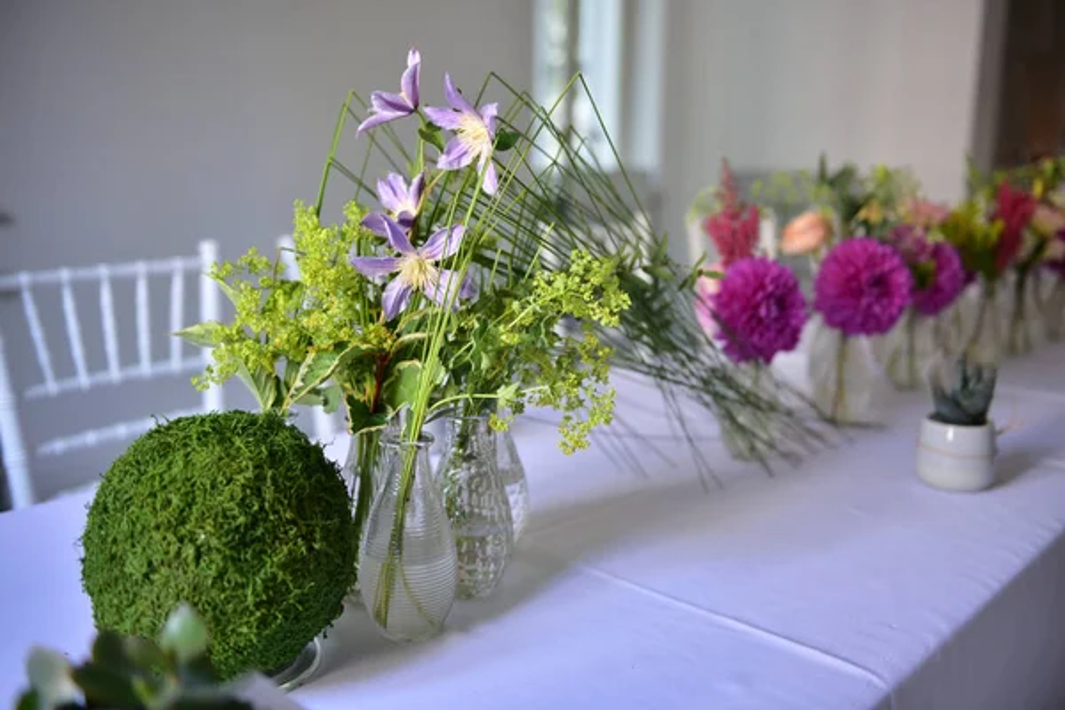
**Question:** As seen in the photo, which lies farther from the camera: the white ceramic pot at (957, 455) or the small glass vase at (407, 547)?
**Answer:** The white ceramic pot is further away.

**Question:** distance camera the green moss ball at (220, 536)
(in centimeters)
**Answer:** It's 102.9 cm away.

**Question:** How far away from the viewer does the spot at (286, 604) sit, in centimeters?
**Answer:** Approximately 104.8 cm.

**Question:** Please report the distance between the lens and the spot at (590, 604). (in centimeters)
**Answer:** That's 123.9 cm.

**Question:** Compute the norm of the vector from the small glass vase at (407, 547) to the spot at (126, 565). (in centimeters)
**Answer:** About 20.6 cm apart.

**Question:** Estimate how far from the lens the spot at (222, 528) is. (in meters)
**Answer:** 1.030 m, roughly.

